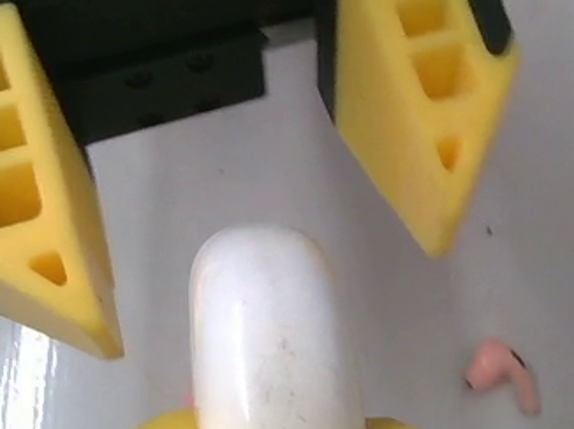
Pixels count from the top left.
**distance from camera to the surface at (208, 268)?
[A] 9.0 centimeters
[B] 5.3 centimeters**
[A] 9.0 centimeters

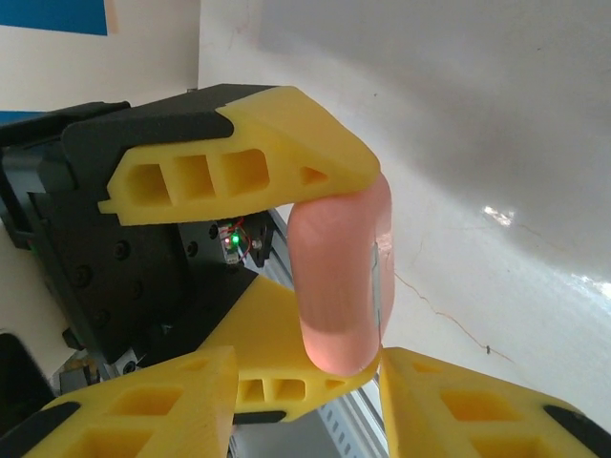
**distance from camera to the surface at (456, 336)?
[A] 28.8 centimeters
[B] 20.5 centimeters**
[B] 20.5 centimeters

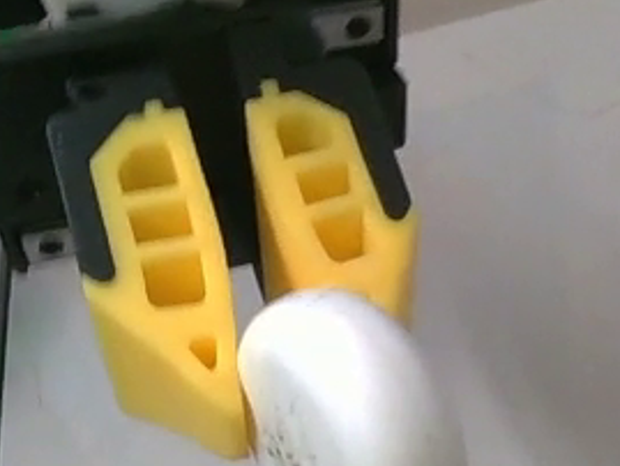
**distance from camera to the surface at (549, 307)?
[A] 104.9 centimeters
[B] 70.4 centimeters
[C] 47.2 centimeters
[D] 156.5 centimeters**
[C] 47.2 centimeters

